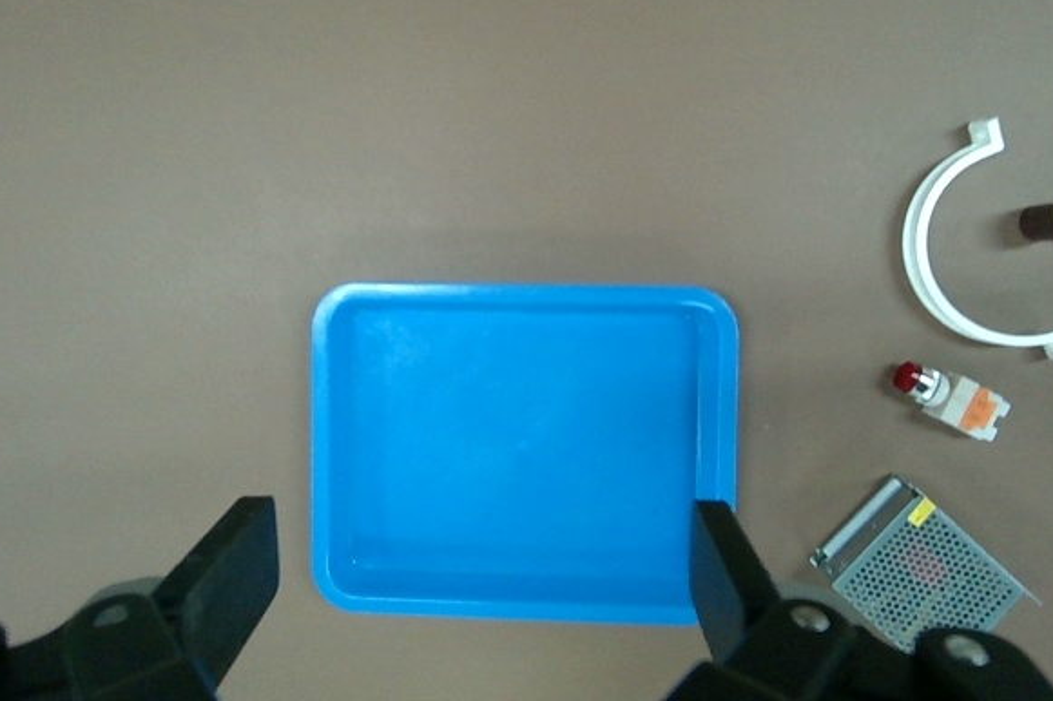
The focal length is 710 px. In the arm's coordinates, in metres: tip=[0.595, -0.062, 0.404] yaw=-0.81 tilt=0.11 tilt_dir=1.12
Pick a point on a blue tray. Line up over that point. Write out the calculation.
Blue tray: at (519, 439)
Spot straight below the gripper: (537, 359)
Error right in the picture ≈ -0.017 m
Error up in the picture ≈ -0.065 m
Picture right, in the arm's axes = (cos(yaw), sin(yaw)) = (cos(-0.81), sin(-0.81)) = (0.689, -0.724)
Picture up, in the arm's axes = (-sin(yaw), cos(yaw)) = (0.724, 0.689)
Move = error right × picture right + error up × picture up = -0.017 × (0.689, -0.724) + (-0.065) × (0.724, 0.689) = (-0.059, -0.032) m
Target = tip + move = (0.595, -0.062) + (-0.059, -0.032) = (0.536, -0.094) m
Distance to move = √((-0.059)² + (-0.032)²) = 0.067 m
Lined up to begin with (within 0.02 m)? 0.067 ≥ 0.02, so no
